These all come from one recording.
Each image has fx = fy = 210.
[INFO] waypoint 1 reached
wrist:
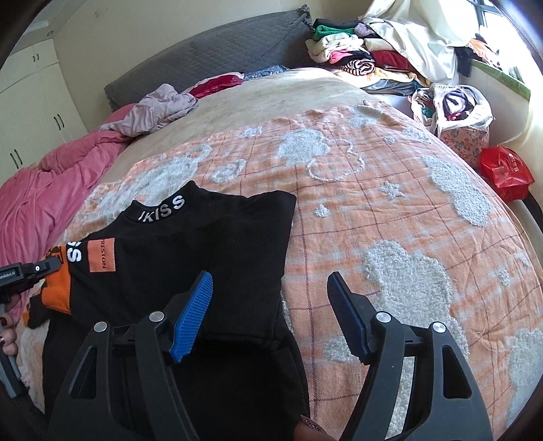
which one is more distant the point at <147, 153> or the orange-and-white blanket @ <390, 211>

The point at <147, 153> is further.

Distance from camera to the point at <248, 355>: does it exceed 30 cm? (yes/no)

No

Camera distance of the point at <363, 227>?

Maybe 19.6 cm.

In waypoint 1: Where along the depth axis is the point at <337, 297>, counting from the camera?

9.6 cm from the camera.

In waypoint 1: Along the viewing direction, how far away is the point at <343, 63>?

Close to 100.3 cm.

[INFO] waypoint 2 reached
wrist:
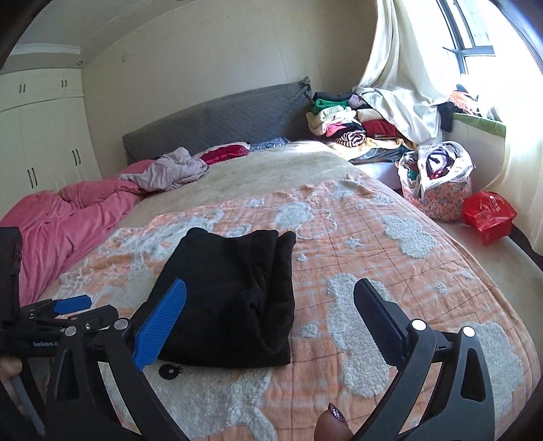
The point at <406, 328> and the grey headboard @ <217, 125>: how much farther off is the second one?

My estimate is 180.4 cm.

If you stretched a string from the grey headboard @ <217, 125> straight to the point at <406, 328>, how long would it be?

Around 214.4 cm, point to point.

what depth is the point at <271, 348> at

Depth: 16.2 cm.

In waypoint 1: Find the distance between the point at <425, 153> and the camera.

Roughly 25.0 cm from the viewpoint.

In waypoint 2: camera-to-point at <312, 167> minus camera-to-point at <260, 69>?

Looks like -93.9 cm.

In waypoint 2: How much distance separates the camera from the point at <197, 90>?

The point at <197, 90> sits about 186.3 cm away.

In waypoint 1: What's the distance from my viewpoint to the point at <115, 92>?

The camera is 140.4 cm from the point at <115, 92>.

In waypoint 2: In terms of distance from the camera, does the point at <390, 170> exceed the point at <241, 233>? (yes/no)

Yes

